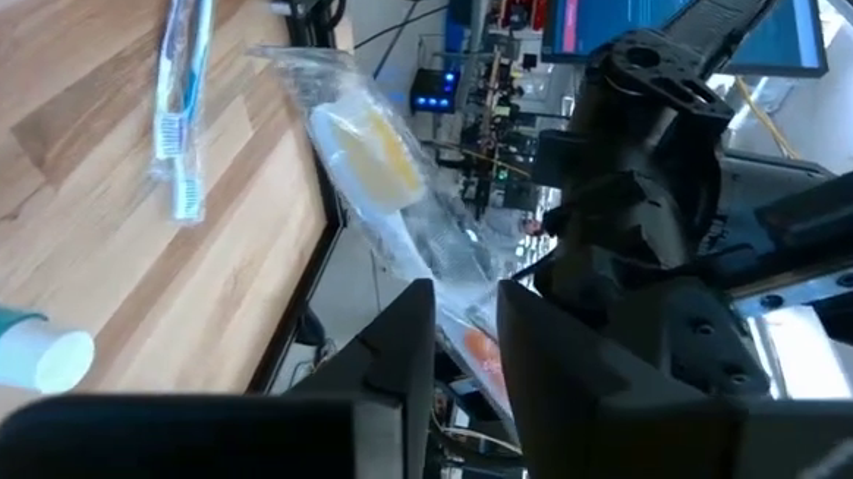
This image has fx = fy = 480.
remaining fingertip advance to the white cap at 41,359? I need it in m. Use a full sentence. The forward offset of the white cap at 41,359 from the gripper's fingertips along the tool axis is 0.035 m.
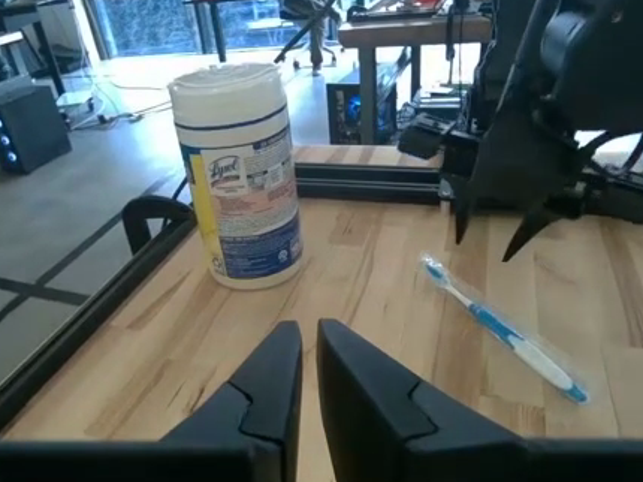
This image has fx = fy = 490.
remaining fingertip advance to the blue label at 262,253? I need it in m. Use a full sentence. The forward offset of the blue label at 262,253 from the gripper's fingertips along the tool axis is 0.357 m.
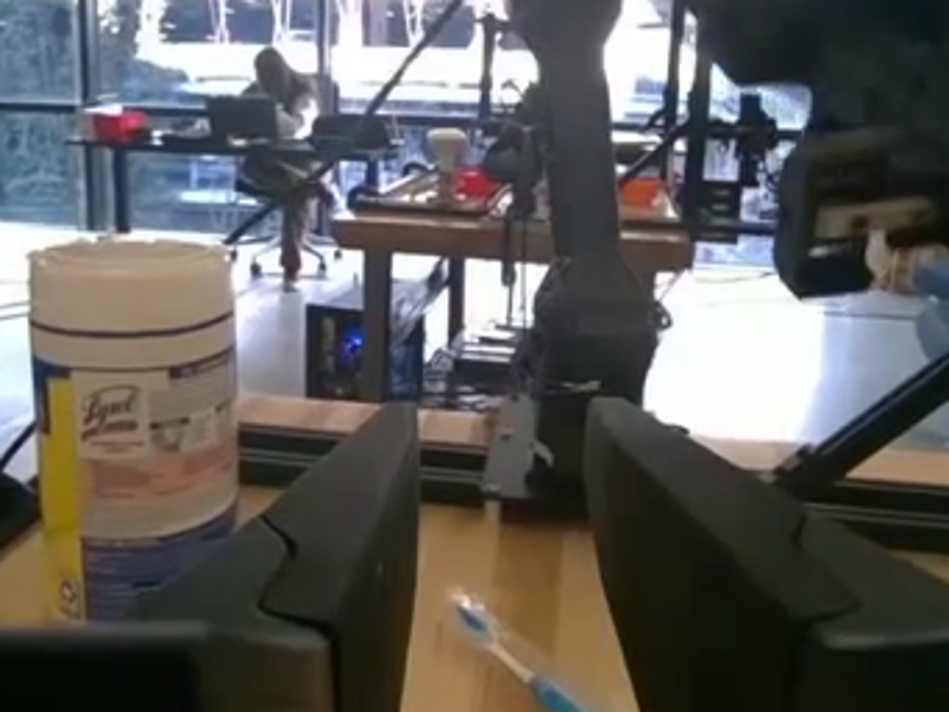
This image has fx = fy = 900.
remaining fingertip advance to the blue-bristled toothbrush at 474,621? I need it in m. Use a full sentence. The forward offset of the blue-bristled toothbrush at 474,621 from the gripper's fingertips along the tool axis is 0.311 m.
